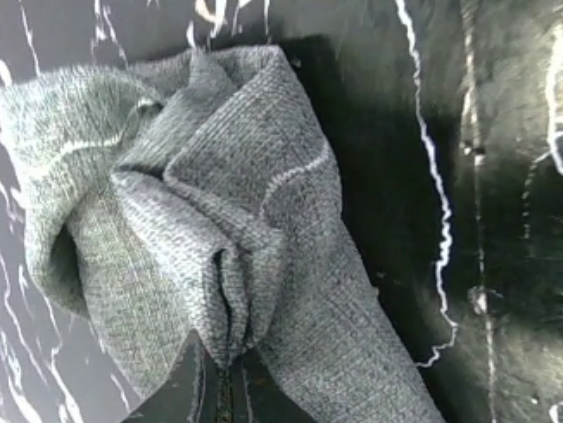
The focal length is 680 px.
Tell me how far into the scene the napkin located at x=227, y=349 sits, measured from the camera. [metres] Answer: ~0.127 metres
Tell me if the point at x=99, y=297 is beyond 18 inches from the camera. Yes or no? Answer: no
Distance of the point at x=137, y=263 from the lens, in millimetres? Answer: ~175 millimetres
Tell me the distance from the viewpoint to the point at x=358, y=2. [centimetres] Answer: ~13.5 centimetres
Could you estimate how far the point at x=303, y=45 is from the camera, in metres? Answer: ~0.147 metres
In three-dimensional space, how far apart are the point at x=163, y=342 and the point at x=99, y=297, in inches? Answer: ~1.0 inches
